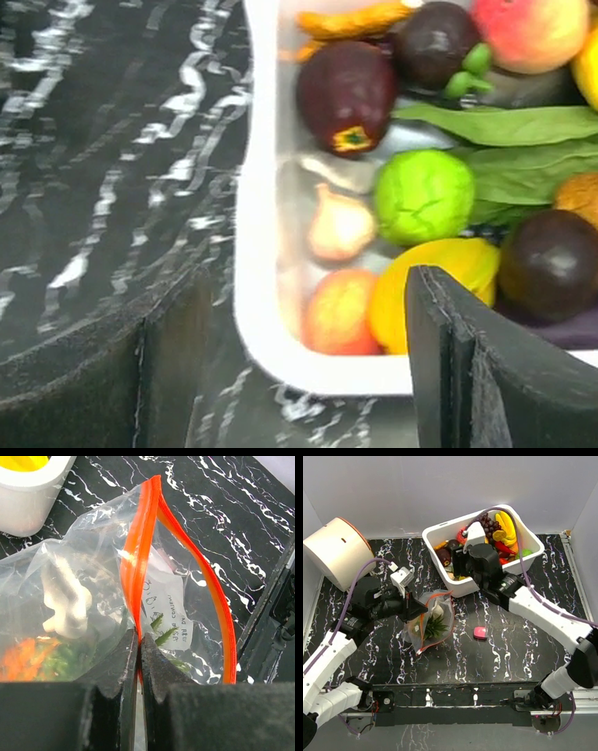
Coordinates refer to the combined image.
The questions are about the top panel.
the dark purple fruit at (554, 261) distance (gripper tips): 22.4 cm
